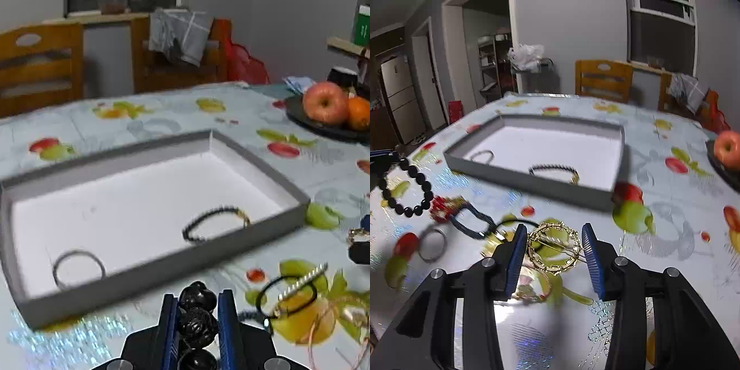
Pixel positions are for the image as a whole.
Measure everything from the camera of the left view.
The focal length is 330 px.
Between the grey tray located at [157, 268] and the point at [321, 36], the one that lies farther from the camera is the point at [321, 36].
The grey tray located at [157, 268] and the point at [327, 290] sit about 15cm from each other.
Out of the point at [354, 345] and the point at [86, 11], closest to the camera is the point at [354, 345].
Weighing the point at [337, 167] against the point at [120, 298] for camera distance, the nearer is the point at [120, 298].
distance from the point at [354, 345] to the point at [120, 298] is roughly 19cm
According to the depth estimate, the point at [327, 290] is 27cm from the camera.
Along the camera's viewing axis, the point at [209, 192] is 39cm out.
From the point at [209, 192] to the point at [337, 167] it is 22cm.
